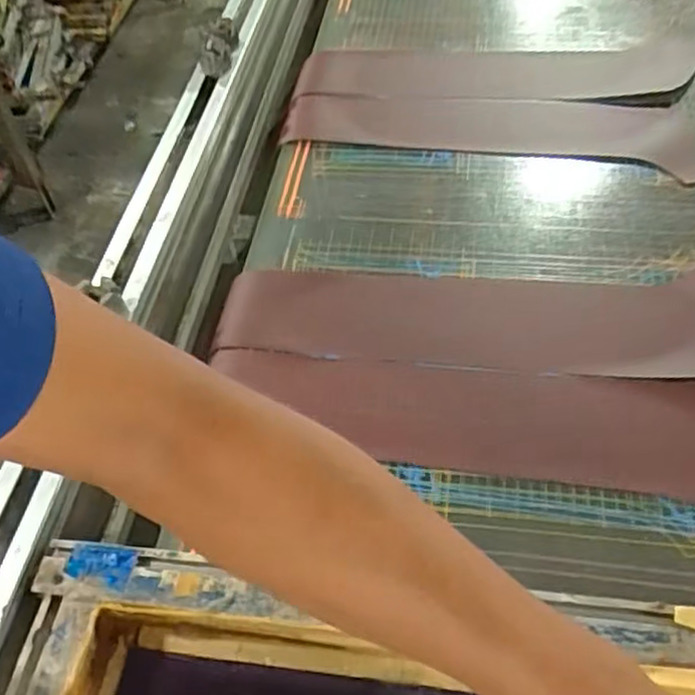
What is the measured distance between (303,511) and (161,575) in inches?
8.72

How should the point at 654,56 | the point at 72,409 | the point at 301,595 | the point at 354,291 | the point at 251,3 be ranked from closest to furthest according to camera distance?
the point at 72,409 < the point at 301,595 < the point at 354,291 < the point at 654,56 < the point at 251,3

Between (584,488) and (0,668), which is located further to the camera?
(584,488)

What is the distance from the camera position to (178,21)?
8.017 ft

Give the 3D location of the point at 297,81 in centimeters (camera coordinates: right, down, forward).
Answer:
(-5.9, -31.1, 84.5)

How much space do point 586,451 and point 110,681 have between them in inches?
14.68

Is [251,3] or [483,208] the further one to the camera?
[251,3]

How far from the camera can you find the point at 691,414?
1.746 feet

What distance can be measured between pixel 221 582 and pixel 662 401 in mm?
360

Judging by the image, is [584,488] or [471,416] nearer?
[584,488]

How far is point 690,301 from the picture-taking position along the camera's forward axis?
23.69 inches

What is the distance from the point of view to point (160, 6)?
255.2 cm

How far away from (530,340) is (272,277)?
9.39 inches

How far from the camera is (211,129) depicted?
785 millimetres

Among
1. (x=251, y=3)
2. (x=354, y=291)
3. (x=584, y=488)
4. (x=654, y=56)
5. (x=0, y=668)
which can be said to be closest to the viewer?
(x=0, y=668)

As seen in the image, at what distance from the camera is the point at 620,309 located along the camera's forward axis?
60.0cm

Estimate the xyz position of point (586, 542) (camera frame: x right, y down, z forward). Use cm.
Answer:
(16.7, 13.7, 47.8)

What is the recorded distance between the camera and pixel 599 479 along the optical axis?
1.679ft

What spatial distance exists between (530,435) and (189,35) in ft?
7.24

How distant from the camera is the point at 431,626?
0.901 feet

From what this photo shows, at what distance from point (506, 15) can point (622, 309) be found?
497 millimetres

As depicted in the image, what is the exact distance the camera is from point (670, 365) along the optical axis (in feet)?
1.83

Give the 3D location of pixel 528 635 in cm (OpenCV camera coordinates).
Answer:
(7.4, 11.7, 27.5)
